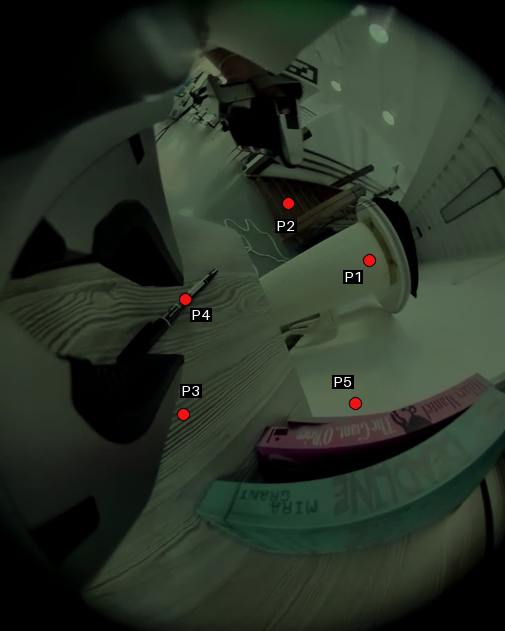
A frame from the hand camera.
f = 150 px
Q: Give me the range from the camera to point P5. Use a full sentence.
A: As far as I can tell, point P5 is 30.0 centimetres from the camera.
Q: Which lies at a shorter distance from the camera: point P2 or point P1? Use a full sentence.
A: Of point P1 and point P2, the one nearer the lens is point P1.
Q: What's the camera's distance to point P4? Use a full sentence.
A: The distance between the lens and point P4 is 13.7 centimetres.
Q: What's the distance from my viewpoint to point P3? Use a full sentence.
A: The camera depth at point P3 is 10.2 centimetres.
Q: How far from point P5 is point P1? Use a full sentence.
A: From point P1 to point P5 it is 43.3 centimetres.
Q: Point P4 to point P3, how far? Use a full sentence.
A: The real-world distance between point P4 and point P3 is approximately 10.3 centimetres.
